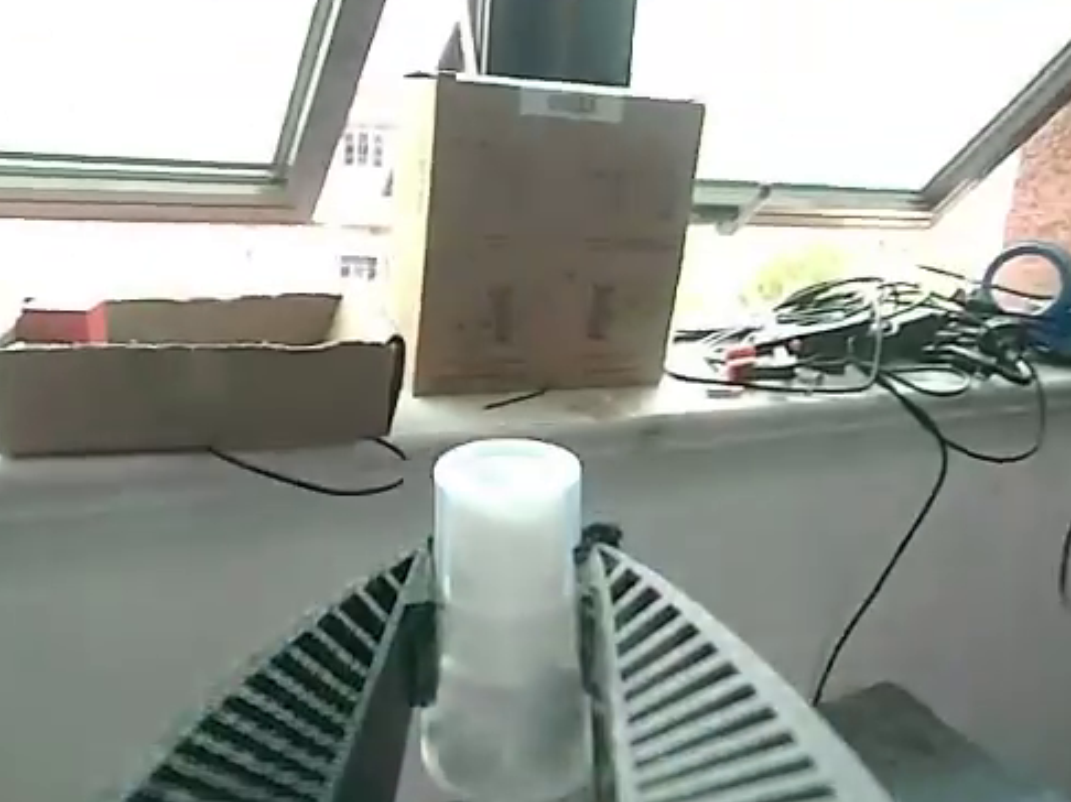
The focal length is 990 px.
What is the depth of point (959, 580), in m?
0.823
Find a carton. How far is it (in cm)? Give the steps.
Position in the image: (545, 194)
Edge pixels: (527, 385), (554, 85)
Apparent size = √((554 - 527)² + (385 - 85)²) = 301 px
Actual size ≈ 17.2 cm
Depth = focal length × actual size / apparent size = 990 × 17.2 / 301 = 56.6 cm
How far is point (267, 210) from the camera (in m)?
0.744
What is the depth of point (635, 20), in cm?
66.2
